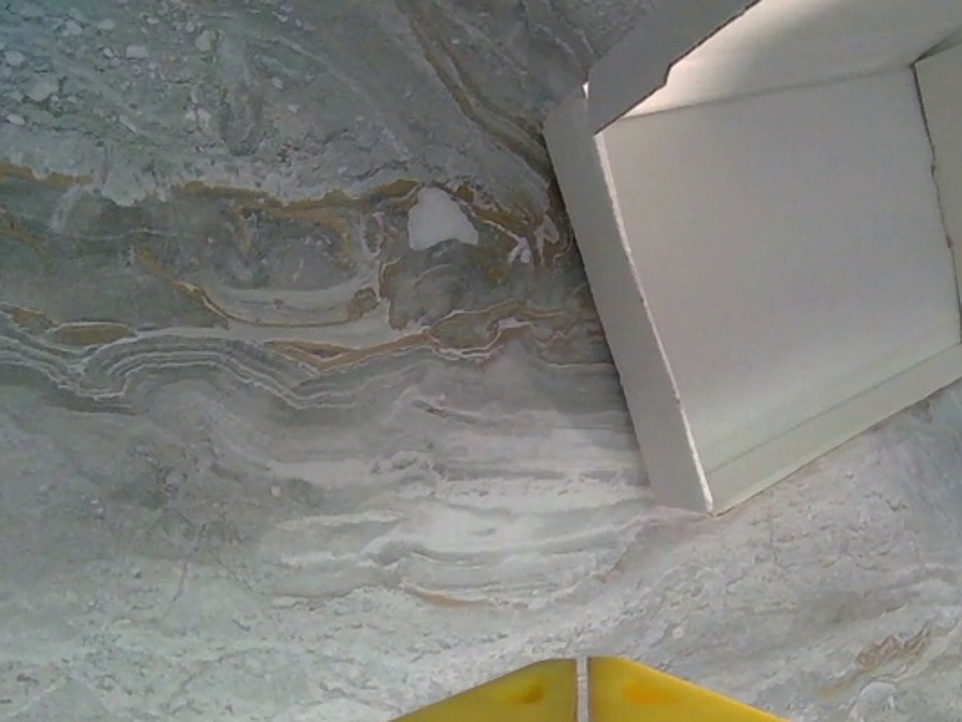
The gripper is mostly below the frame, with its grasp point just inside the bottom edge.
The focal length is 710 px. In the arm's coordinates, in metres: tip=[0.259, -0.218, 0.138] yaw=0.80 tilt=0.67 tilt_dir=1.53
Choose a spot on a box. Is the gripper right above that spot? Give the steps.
Box: at (783, 167)
Spot straight below the gripper: (357, 548)
Gap right in the picture ≈ 0.164 m
Gap up in the picture ≈ 0.134 m
Picture right, in the arm's axes = (cos(yaw), sin(yaw)) = (cos(0.80), sin(0.80)) = (0.697, 0.717)
Picture up, in the arm's axes = (-sin(yaw), cos(yaw)) = (-0.717, 0.697)
Move = gap right × picture right + gap up × picture up = 0.164 × (0.697, 0.717) + 0.134 × (-0.717, 0.697) = (0.018, 0.211) m
Goal = tip + move = (0.259, -0.218) + (0.018, 0.211) = (0.277, -0.007) m
Length of the move = √(0.018² + 0.211²) = 0.212 m
Lined up (within 0.02 m)? 0.212 ≥ 0.02, so no
